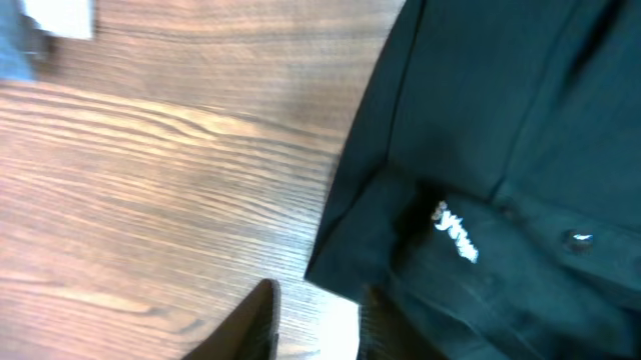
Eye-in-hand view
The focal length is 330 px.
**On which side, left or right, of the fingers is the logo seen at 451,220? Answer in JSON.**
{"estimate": "right"}

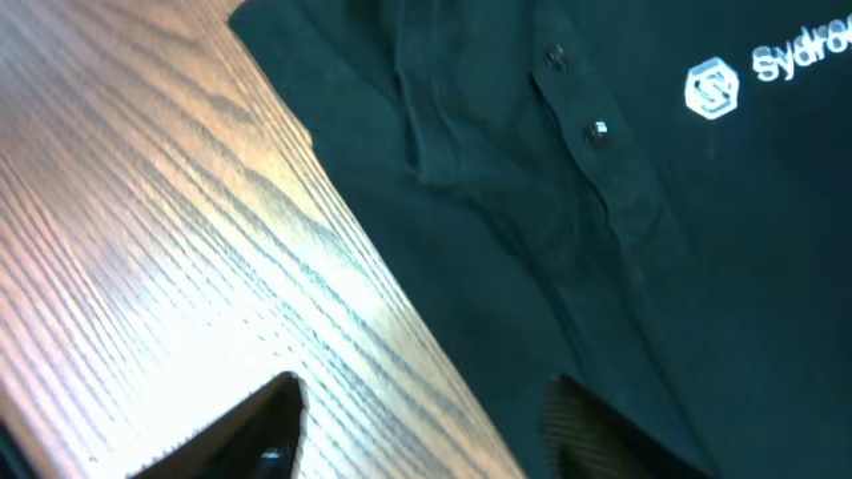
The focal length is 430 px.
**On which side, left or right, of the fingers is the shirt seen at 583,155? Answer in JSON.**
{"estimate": "right"}

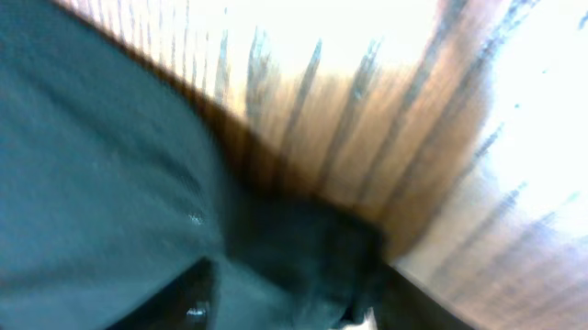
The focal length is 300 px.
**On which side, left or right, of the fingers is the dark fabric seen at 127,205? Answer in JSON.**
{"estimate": "left"}

